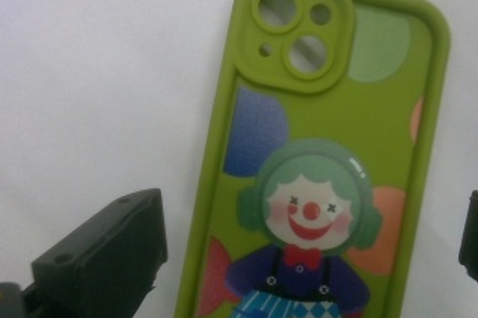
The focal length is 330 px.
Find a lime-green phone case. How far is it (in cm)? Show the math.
Location: (320, 139)
Endpoints: (204, 162), (419, 202)
Size in pixels = √((419 − 204)² + (202 − 162)²) = 219 px
Physical size ≈ 7.6 cm
Distance from the camera = focal length × physical size ÷ size in pixels = 330 × 7.6 ÷ 219 = 11.5 cm
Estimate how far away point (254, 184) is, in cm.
11.3
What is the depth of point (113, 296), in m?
0.06
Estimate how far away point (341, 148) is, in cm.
11.4
